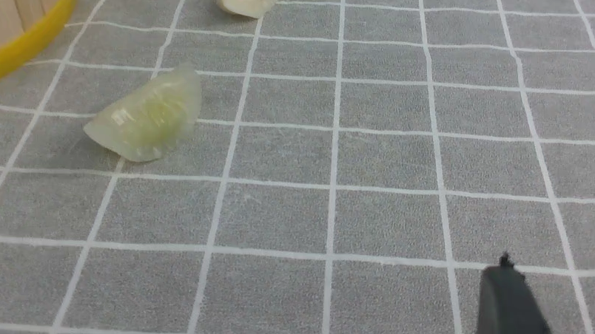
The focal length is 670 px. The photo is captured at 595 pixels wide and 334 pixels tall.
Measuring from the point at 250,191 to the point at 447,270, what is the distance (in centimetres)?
9.2

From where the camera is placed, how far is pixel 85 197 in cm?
29.9

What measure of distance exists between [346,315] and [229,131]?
0.118 m

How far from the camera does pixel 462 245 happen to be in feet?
0.925

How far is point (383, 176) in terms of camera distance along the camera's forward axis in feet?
1.019

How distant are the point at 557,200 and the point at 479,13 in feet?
0.523

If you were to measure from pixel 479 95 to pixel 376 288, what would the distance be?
14.0 centimetres

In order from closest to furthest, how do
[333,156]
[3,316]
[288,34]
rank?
[3,316], [333,156], [288,34]

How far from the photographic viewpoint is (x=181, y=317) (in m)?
0.255

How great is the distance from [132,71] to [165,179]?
0.290 ft

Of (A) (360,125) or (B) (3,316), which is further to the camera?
(A) (360,125)

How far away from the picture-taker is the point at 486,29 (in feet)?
1.317

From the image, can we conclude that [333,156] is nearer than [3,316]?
No

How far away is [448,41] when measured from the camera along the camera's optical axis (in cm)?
39.2

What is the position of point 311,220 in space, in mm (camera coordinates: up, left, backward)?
(-23, -6, -291)

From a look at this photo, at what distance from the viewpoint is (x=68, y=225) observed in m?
0.288

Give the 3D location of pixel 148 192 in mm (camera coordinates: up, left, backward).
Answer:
(-11, 67, -302)

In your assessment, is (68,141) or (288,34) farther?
(288,34)

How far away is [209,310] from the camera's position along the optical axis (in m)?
0.258

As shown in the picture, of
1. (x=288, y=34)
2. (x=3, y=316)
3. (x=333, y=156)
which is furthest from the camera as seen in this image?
(x=288, y=34)

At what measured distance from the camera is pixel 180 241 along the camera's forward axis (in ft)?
0.924

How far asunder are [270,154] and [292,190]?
0.084 ft

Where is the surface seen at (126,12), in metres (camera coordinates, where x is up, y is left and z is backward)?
(0.094, 0.104, -0.407)
